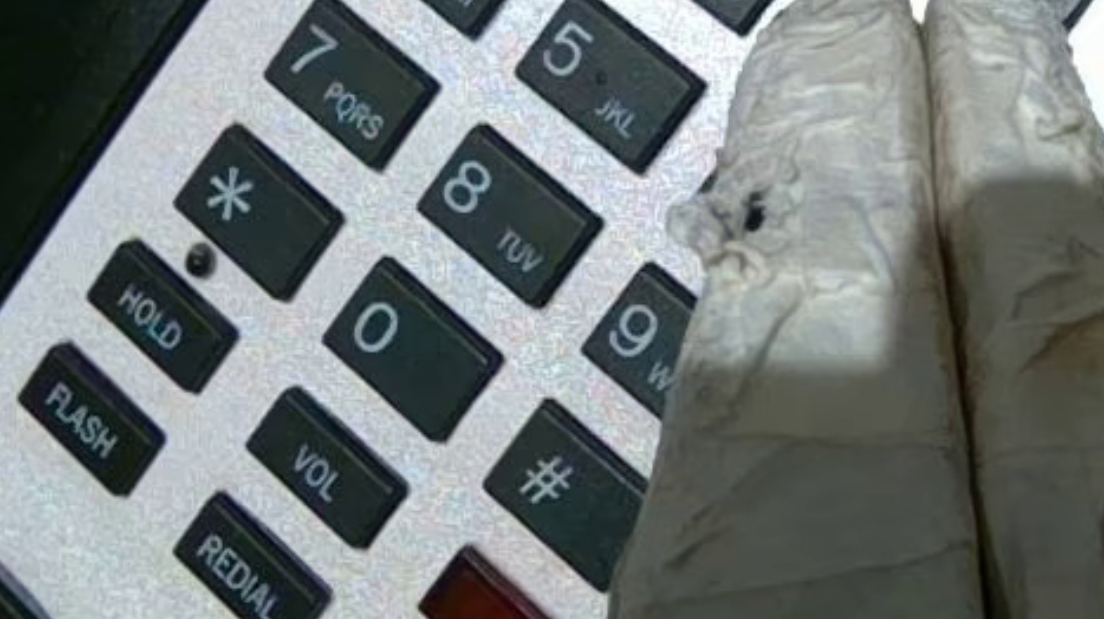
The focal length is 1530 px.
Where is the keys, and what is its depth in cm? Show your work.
Location: (589, 88)
Edges: (544, 29), (675, 131)
Apparent size = √((675 − 544)² + (131 − 29)²) = 166 px
True size ≈ 1.5 cm
Distance = focal length × true size ÷ apparent size = 1530 × 1.5 ÷ 166 = 13.8 cm
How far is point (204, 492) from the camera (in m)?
0.145
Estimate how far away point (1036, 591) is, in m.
0.073
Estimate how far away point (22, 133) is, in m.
0.163
